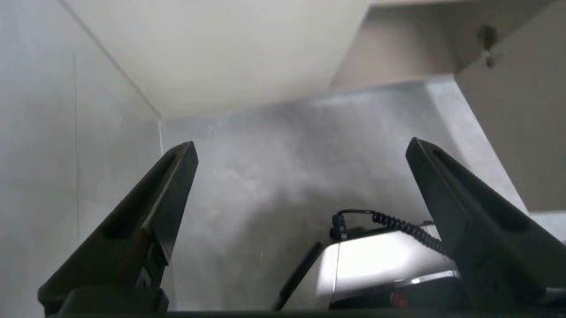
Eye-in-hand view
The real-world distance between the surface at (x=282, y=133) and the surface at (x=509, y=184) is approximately 68.4 cm.
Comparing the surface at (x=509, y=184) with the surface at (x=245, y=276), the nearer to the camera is the surface at (x=245, y=276).
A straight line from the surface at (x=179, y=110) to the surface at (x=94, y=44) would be 27.6 cm long.
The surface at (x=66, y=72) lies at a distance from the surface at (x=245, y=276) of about 55.2 cm.
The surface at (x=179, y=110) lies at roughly 69.6 cm from the camera.
